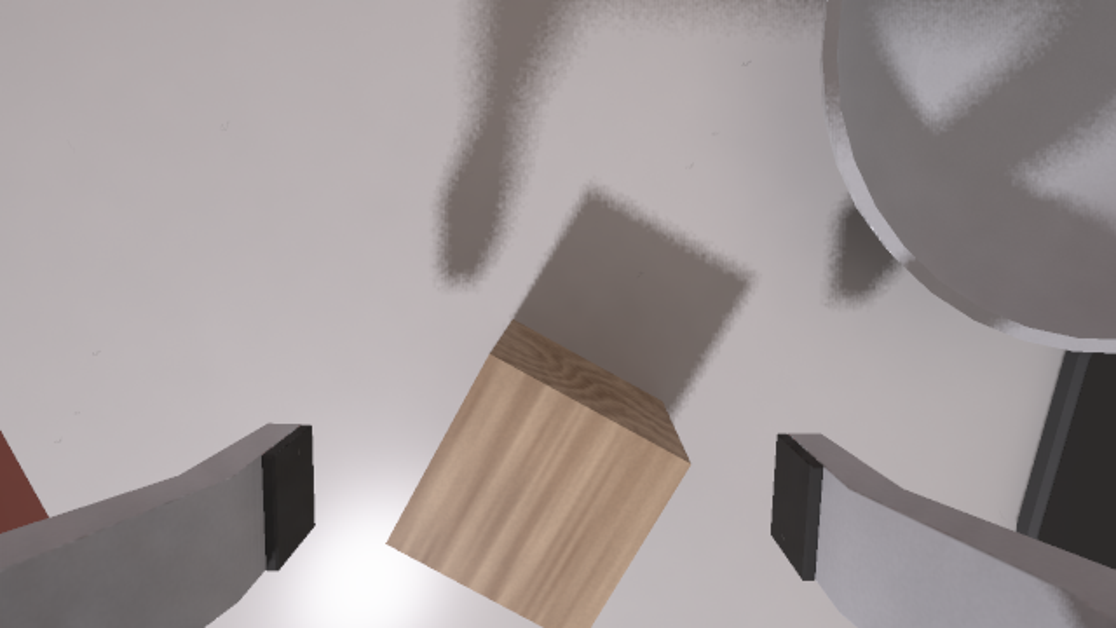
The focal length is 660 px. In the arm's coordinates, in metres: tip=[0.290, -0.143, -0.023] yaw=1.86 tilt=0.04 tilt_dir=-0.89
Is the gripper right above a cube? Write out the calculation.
Cube: at (543, 482)
Going straight down, the gripper lands at: (546, 462)
Gap right in the image ~ 0.000 m
Gap up in the image ~ -0.005 m
Image right, in the arm's axes = (cos(yaw), sin(yaw)) = (cos(1.86), sin(1.86)) = (-0.285, 0.958)
Image up, in the arm's axes = (-sin(yaw), cos(yaw)) = (-0.958, -0.285)
Move = gap right * image right + gap up * image up = 0.000 * (-0.285, 0.958) + (-0.005) * (-0.958, -0.285) = (0.005, 0.001) m
New position = tip + move = (0.290, -0.143) + (0.005, 0.001) = (0.295, -0.142) m
Length of the move = sqrt(0.005**2 + 0.001**2) = 0.005 m
Lined up (within 0.02 m)? 0.005 < 0.02, so yes
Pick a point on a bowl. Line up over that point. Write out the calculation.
Bowl: at (986, 154)
Going straight down, the gripper lands at: (546, 462)
Gap right in the image ~ 0.115 m
Gap up in the image ~ 0.072 m
Image right, in the arm's axes = (cos(yaw), sin(yaw)) = (cos(1.86), sin(1.86)) = (-0.285, 0.958)
Image up, in the arm's axes = (-sin(yaw), cos(yaw)) = (-0.958, -0.285)
Move = gap right * image right + gap up * image up = 0.115 * (-0.285, 0.958) + 0.072 * (-0.958, -0.285) = (-0.102, 0.090) m
New position = tip + move = (0.290, -0.143) + (-0.102, 0.090) = (0.188, -0.053) m
Length of the move = sqrt((-0.102)**2 + 0.090**2) = 0.136 m
Lined up before the move (within 0.02 m)? 0.136 >= 0.02, so no
